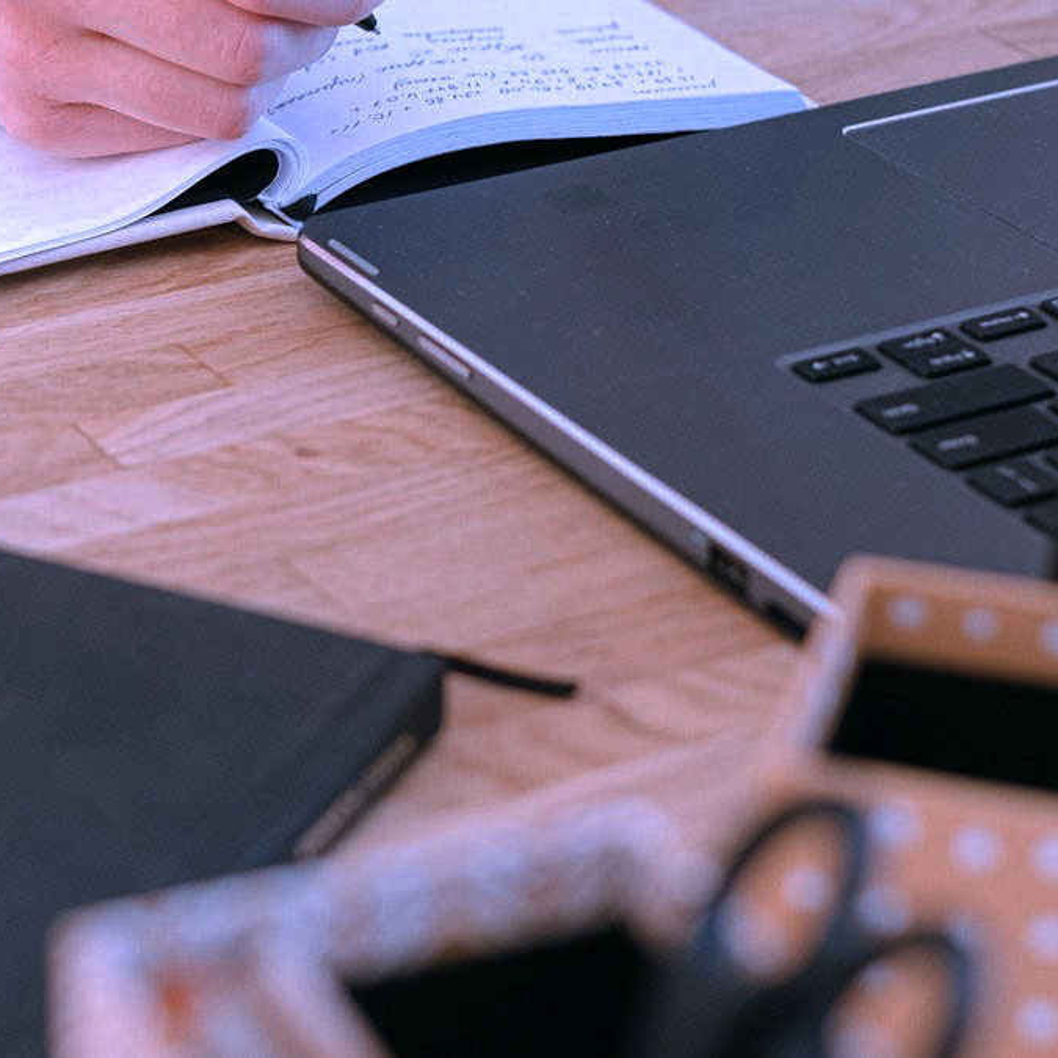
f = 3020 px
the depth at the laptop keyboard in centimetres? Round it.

About 65 cm

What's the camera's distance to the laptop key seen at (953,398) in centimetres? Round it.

About 65 cm

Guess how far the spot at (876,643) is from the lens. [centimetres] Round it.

About 45 cm

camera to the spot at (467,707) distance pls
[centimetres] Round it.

About 60 cm

